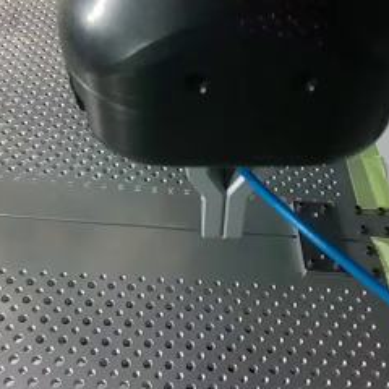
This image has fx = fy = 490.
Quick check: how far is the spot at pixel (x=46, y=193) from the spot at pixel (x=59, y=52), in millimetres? Best guess: 274 millimetres.
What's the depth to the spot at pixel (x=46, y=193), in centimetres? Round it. Depth: 56 centimetres.
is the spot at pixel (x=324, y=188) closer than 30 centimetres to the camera No.
